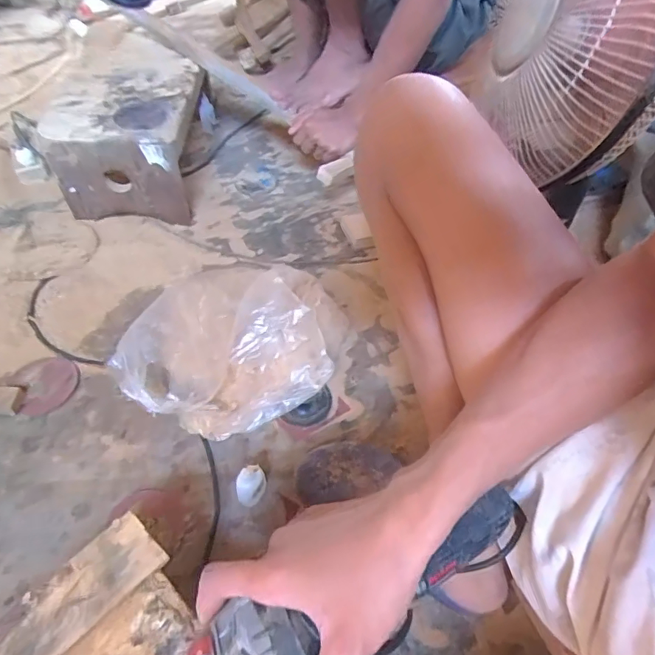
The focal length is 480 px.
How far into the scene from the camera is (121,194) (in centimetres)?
89.7

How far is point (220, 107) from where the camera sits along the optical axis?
125.9cm

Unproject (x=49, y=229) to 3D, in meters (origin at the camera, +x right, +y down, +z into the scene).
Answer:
(-0.519, -0.184, 0.901)

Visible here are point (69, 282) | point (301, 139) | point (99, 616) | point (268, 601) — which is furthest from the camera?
point (301, 139)

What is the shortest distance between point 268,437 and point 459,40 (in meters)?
0.794

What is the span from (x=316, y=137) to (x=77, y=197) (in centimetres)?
45.3

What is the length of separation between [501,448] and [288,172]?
2.936ft

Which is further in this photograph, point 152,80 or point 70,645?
point 152,80

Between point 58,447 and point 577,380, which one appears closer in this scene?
point 577,380

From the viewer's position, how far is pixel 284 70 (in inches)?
51.34

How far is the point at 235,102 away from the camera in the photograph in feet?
4.157

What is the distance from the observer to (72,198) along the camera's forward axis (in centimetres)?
89.7

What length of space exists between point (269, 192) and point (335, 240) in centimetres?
20.2

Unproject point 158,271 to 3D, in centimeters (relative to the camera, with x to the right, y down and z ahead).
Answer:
(-30.5, -10.2, 87.2)

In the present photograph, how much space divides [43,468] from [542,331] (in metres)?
0.635

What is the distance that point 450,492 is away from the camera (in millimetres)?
303

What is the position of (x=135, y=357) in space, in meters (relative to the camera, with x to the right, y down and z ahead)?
(-0.257, 0.040, 0.646)

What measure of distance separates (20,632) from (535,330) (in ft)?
1.529

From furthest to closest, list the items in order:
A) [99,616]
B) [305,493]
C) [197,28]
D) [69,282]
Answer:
[197,28] → [69,282] → [305,493] → [99,616]

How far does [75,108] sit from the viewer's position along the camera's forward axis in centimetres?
83.0

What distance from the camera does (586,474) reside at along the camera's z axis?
35.2 centimetres

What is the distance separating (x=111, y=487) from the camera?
642 millimetres
